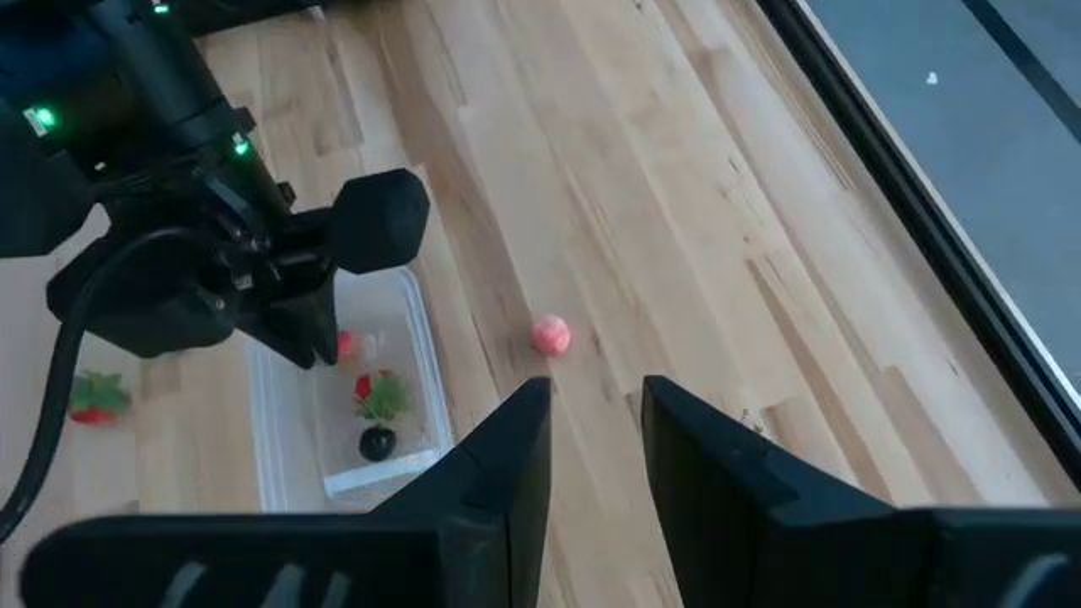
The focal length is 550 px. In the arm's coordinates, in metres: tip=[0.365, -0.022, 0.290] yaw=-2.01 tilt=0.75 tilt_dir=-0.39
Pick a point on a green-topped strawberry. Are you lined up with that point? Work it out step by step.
Green-topped strawberry: pixel (98, 402)
Going straight down, the gripper lands at: (581, 495)
Error right in the image ≈ -0.352 m
Error up in the image ≈ 0.059 m
Image right, in the arm's axes = (cos(yaw), sin(yaw)) = (cos(-2.01), sin(-2.01)) = (-0.425, -0.905)
Image up, in the arm's axes = (-sin(yaw), cos(yaw)) = (0.905, -0.425)
Move = error right · image right + error up · image up = -0.352 · (-0.425, -0.905) + 0.059 · (0.905, -0.425) = (0.203, 0.293) m
Goal = tip + move = (0.365, -0.022) + (0.203, 0.293) = (0.568, 0.271) m
Distance to move = √(0.203² + 0.293²) = 0.356 m
Lined up (within 0.02 m)? 0.356 ≥ 0.02, so no
